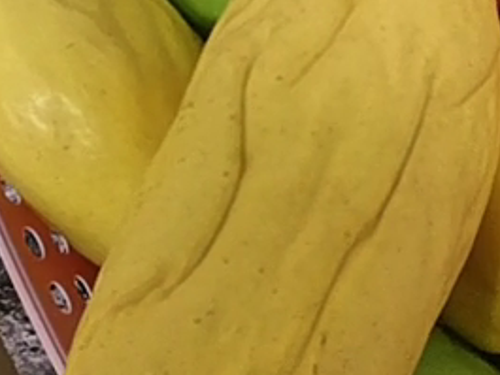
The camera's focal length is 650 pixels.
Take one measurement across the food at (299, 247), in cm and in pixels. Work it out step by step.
Physical size ~ 4.5 cm
Endpoints: (145, 177), (438, 311)
Apparent size = sqrt((438 - 145)**2 + (311 - 177)**2) = 322 px
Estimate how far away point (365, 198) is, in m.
0.080
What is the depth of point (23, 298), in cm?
13.5
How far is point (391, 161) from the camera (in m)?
0.081
